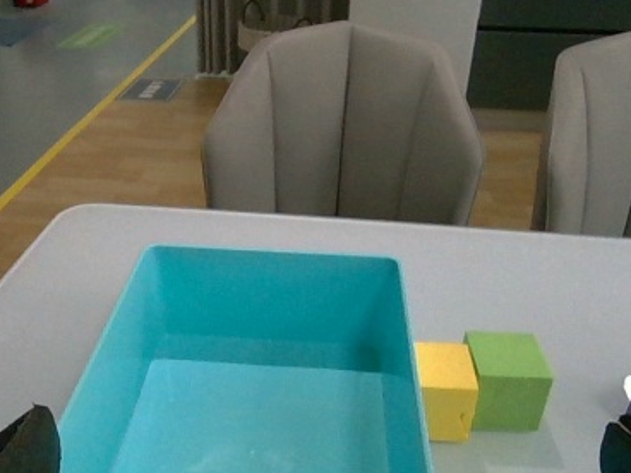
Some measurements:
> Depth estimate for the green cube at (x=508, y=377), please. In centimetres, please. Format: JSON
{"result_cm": 55.1}
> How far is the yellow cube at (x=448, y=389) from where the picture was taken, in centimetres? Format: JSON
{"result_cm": 53.8}
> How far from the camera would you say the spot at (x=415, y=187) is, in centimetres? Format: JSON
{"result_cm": 106.2}
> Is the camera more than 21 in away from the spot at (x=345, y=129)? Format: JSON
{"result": true}
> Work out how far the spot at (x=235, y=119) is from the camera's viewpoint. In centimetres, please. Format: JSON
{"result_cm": 102.1}
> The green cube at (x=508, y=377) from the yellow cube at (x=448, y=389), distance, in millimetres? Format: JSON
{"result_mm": 51}
